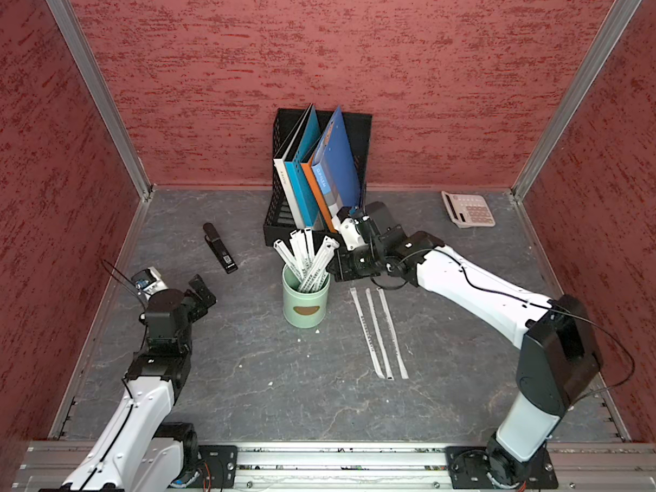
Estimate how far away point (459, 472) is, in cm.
74.5
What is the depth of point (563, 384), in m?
0.463
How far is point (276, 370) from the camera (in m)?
0.876
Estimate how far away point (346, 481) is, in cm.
74.4
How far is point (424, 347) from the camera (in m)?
0.913
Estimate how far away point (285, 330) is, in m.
0.938
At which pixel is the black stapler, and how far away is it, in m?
(212, 238), 1.065 m
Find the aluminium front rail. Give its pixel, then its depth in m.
(302, 471), 0.766 m
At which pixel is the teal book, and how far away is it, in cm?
(295, 171), 87.9 cm
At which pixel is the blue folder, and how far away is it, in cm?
(339, 174), 101.8 cm
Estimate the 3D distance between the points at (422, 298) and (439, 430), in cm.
30.3
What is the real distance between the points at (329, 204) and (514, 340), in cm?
52.9
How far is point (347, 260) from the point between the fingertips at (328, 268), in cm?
10.3
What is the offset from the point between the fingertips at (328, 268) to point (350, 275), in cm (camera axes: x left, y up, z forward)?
-4.0, -0.3, -9.5
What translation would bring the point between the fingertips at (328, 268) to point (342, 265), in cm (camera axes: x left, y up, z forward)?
-2.5, 1.6, -10.4
